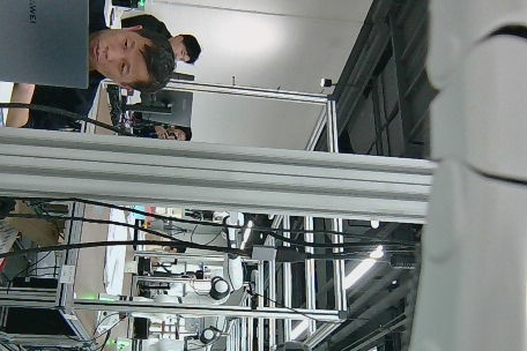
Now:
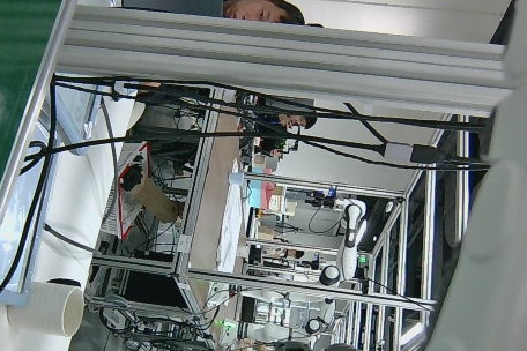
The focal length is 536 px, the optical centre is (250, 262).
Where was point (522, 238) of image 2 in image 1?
moved
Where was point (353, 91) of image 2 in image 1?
[220, 203]
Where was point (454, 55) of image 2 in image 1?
[309, 166]
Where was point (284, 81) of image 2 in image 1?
[154, 196]
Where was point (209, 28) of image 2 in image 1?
[75, 144]
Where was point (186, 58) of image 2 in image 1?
[53, 177]
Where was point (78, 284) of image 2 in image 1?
out of view
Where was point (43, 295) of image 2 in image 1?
out of view
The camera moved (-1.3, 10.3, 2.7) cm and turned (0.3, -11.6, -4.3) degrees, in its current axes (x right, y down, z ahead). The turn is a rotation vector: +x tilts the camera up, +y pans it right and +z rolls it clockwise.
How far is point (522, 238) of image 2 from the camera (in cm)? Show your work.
In image 1: it moved, so can't triangulate
Depth by eye ≈ 7.6 cm
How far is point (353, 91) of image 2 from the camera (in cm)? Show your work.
In image 1: (220, 203)
Lens distortion: small
With the camera's turn undone = (220, 203) rotated by (-0.3, 11.6, 4.3) degrees = (333, 207)
Shift in y = 207 − 91 = 116 px
Pixels from centre = 207 − 262 = -55 px
Depth = (focal length × move down − pixels from centre × move ahead) / shift = (536 × 10.3 − (-55) × 2.7) / 116 = (5520.8 − (-148.5)) / 116 = 5669.3 / 116 = 48.9 cm
